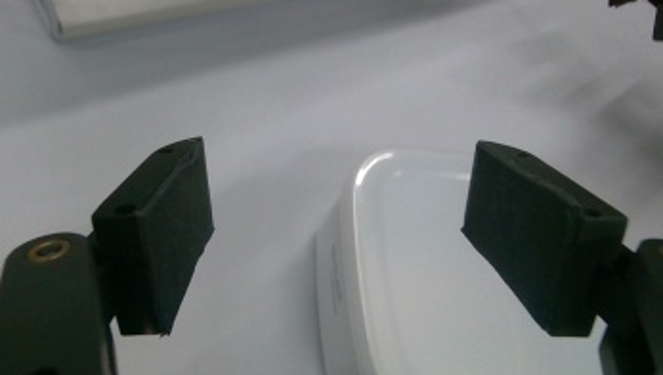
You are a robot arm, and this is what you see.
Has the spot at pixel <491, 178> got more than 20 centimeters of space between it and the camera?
Nope.

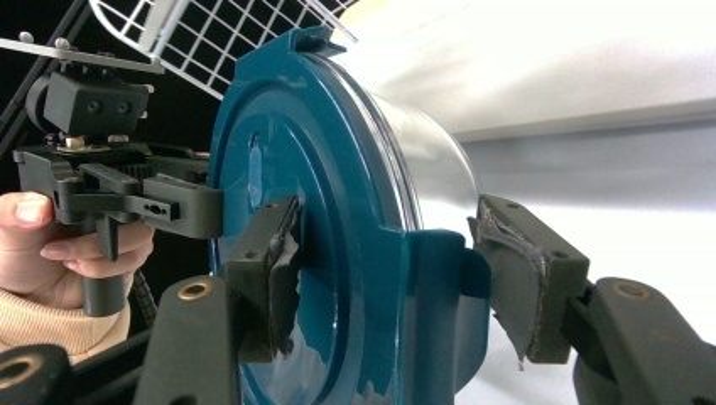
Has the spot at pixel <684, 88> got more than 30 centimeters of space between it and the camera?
Nope.

